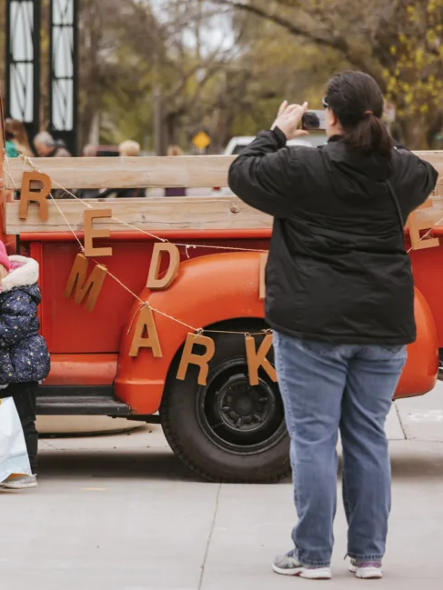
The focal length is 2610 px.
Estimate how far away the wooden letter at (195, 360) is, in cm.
1273.5
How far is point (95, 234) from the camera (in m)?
12.876
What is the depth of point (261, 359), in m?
12.728
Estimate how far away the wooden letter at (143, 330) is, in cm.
1280.6
